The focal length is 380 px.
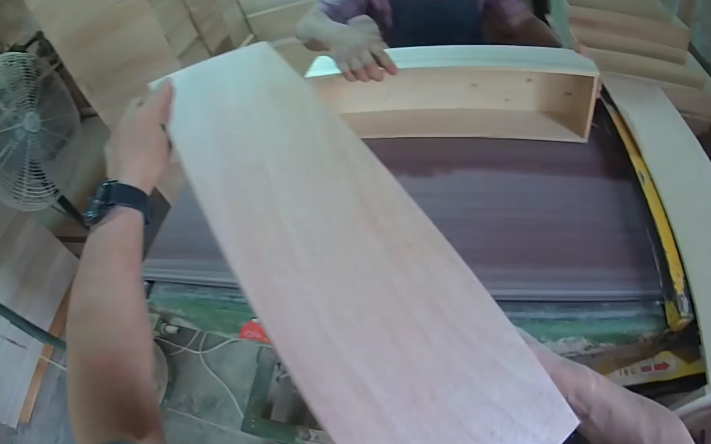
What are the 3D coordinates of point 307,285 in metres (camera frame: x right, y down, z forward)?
(-0.036, 0.048, 0.280)

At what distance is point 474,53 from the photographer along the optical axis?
0.621m

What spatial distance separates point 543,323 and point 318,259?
0.361m

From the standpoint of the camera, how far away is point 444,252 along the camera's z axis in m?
0.308

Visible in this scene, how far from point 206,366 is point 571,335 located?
1.295 m

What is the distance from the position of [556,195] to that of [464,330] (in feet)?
1.434

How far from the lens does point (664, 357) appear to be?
0.410m

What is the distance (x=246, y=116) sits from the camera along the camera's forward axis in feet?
1.209

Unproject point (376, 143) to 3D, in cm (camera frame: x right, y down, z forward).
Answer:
(4.1, -15.6, 74.0)

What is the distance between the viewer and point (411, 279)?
0.958ft

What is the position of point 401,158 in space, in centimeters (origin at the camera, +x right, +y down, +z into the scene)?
(8.8, -12.1, 71.6)

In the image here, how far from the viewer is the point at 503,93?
0.705 metres

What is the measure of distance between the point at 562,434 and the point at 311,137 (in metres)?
0.347

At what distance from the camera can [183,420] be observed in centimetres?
118.2

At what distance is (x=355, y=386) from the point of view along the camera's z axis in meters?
0.243

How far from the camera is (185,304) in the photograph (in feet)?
2.114

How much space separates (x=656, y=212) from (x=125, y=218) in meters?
0.713
